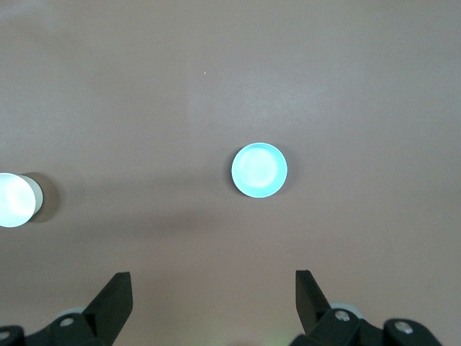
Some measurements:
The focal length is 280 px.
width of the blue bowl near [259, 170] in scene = 125 mm.
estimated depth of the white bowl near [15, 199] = 610 mm.
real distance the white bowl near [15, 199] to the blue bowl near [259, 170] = 547 mm.
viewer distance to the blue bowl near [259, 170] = 640 mm.
